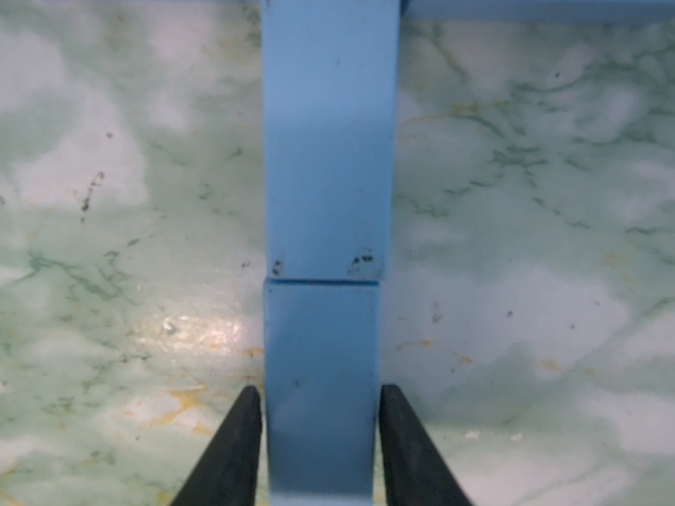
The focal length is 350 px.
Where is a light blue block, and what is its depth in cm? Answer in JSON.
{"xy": [331, 23], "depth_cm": 7.3}
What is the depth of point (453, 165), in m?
0.093
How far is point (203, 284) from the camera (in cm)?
10.1
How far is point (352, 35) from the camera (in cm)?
7.3
